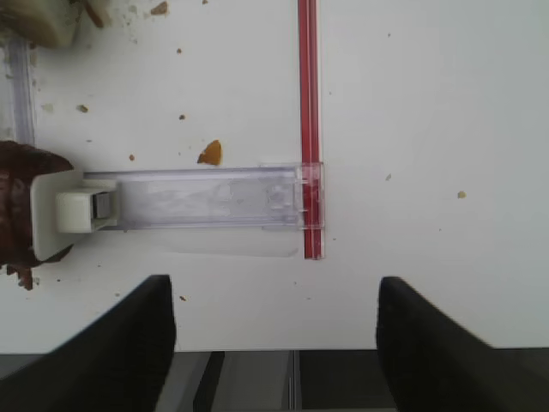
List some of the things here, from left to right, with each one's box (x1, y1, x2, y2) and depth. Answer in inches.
- brown chocolate-like object: [0, 142, 74, 290]; 7.6 in
- brown crumb: [6, 265, 33, 290]; 8.7 in
- clear plastic strip: [8, 36, 35, 146]; 9.4 in
- brown crumb: [29, 51, 38, 68]; 9.4 in
- white plastic block: [56, 187, 118, 233]; 8.0 in
- clear plastic strip: [85, 166, 303, 230]; 9.6 in
- brown crumb: [197, 140, 223, 166]; 9.5 in
- red strip: [299, 0, 323, 259]; 9.3 in

